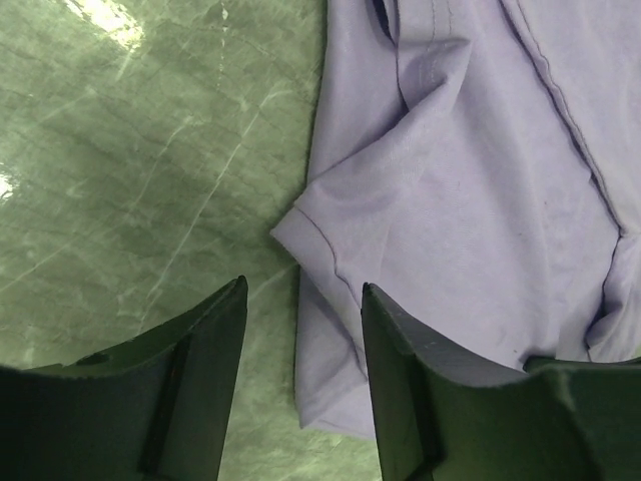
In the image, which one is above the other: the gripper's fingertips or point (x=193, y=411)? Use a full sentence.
In the image, the gripper's fingertips are above point (x=193, y=411).
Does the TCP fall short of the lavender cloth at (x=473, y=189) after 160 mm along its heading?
no
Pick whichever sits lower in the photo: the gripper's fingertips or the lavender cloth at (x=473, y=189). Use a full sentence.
The gripper's fingertips are lower in the photo.
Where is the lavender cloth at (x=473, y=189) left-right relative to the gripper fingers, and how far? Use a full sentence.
The lateral shift required before the jaws line up with the lavender cloth at (x=473, y=189) is 96 mm to the right.
